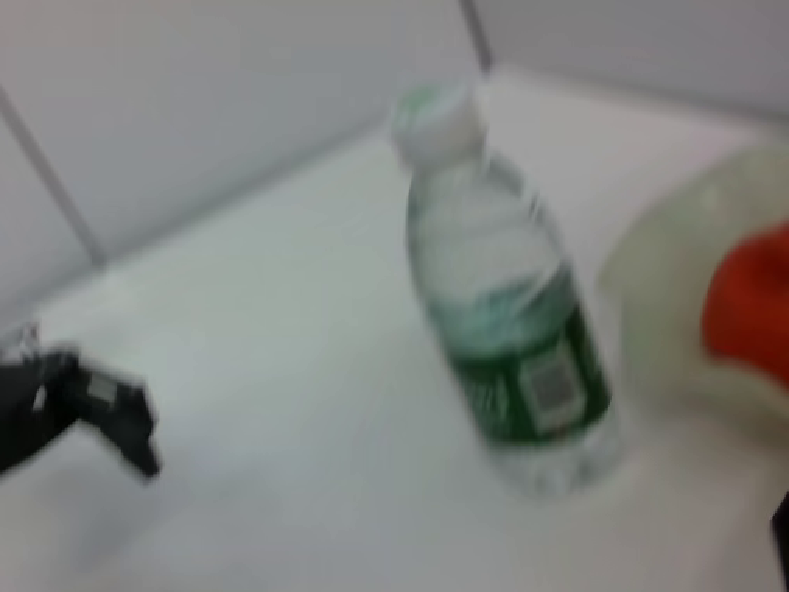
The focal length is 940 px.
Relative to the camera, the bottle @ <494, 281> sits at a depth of 13.8in.
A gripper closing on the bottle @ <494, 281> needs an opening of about 2.2in.
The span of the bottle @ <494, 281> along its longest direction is 6.9in.
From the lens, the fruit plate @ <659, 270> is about 17.2in away.
